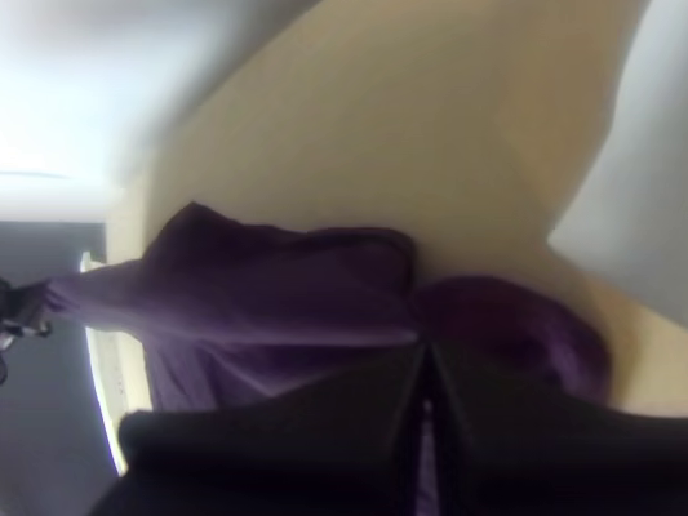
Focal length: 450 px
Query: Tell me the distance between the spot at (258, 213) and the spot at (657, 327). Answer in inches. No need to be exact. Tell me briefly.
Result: The distance is about 11 in.
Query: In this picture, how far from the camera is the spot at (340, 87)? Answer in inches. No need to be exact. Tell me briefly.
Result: Estimated at 11 in.
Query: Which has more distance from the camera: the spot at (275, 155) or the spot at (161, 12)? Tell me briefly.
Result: My answer is the spot at (161, 12).
